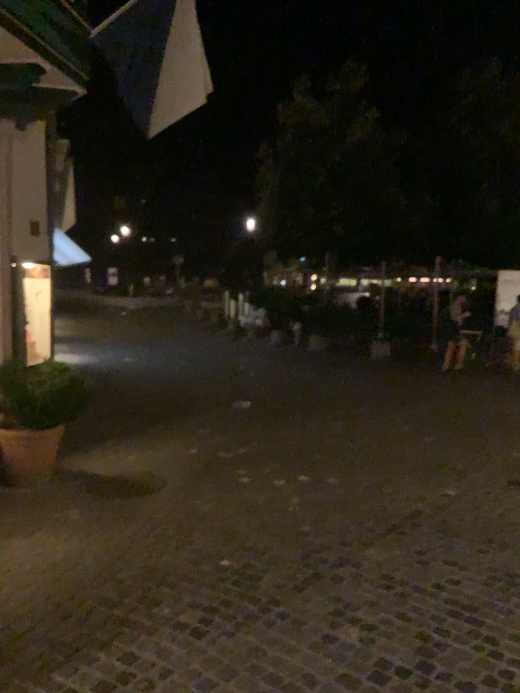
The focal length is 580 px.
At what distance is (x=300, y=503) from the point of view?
4.54 meters

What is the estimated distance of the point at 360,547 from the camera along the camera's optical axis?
149 inches

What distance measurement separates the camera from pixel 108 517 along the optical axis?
13.7 feet

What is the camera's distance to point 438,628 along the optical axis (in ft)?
9.45

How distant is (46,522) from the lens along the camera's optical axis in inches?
159

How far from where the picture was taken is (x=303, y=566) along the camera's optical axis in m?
3.49

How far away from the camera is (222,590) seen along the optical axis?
3.17 m

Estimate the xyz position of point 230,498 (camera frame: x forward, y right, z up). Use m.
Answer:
(4.64, -0.23, -1.26)

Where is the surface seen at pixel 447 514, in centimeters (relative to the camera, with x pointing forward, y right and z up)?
(441, 142, -132)

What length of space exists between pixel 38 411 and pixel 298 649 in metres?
2.91

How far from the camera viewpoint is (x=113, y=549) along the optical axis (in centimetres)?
366

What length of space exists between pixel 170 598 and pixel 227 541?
77cm

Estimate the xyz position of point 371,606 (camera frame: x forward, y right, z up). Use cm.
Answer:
(306, 59, -140)

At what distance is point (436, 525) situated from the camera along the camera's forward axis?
4.19m
